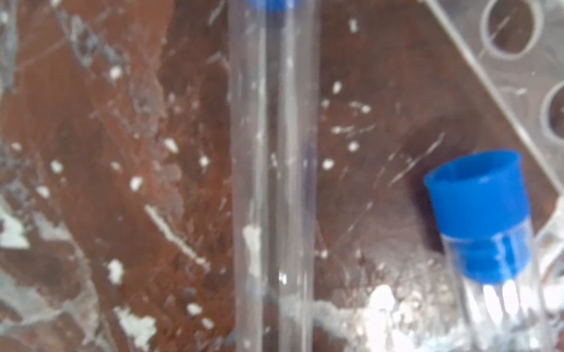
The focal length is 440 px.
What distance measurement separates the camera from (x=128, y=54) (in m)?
0.082

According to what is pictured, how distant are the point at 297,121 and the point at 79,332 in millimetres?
59

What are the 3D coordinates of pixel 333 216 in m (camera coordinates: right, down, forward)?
(0.010, 0.008, 0.087)

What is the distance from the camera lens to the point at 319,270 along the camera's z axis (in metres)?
0.088

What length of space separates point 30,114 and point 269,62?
0.045 metres

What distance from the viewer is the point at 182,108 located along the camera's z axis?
83 millimetres

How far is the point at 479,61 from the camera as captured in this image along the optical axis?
86 mm

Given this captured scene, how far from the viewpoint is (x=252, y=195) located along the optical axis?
0.273ft

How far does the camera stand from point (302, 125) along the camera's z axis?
0.082 meters

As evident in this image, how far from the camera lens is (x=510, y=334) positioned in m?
0.091

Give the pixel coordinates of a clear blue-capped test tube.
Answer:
(272, 175)

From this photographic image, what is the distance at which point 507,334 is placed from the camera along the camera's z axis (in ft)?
0.299

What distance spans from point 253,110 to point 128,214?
0.031 metres

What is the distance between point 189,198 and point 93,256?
0.022 metres

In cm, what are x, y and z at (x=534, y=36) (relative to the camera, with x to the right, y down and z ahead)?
(4.7, -2.4, 8.6)
